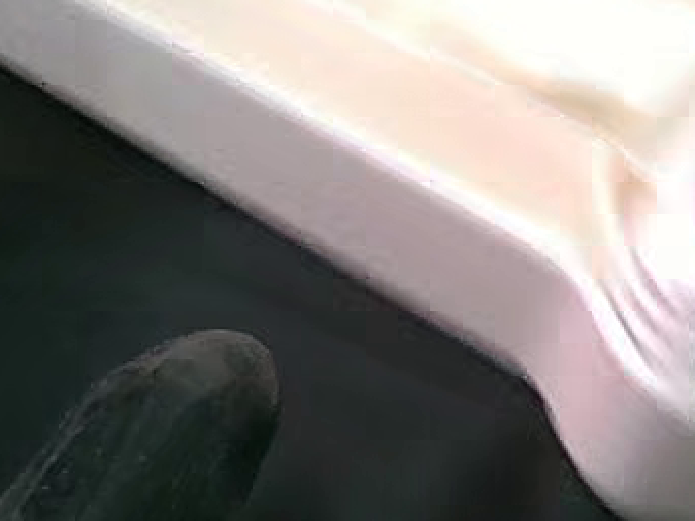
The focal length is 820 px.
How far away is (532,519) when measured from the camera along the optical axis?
0.511 ft

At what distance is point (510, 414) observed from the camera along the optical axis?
0.568ft

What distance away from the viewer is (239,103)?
196 millimetres

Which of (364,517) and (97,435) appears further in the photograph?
(364,517)

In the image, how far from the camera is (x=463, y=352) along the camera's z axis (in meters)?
0.184

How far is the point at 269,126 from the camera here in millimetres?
193

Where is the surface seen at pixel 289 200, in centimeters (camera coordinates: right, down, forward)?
(-1.3, -1.4, 19.9)

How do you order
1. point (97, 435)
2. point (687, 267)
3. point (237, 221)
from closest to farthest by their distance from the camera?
point (97, 435), point (687, 267), point (237, 221)

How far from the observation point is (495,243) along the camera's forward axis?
0.170 metres

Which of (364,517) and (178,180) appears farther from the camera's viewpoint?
(178,180)

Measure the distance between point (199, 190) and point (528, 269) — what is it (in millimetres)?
89

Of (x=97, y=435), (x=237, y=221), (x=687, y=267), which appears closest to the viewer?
(x=97, y=435)

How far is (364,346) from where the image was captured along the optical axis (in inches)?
7.18

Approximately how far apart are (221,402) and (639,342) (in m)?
0.092

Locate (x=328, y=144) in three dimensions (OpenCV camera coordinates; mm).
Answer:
(-4, -26, 185)

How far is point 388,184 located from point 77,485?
0.123m

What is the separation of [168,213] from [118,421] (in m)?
0.137

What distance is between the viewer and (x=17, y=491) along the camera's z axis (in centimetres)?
6.7

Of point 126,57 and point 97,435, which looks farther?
point 126,57

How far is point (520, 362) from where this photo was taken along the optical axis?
18.0cm

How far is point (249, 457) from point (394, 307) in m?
0.105

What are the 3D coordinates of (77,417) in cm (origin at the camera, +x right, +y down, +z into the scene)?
(-2.4, 1.4, 7.6)
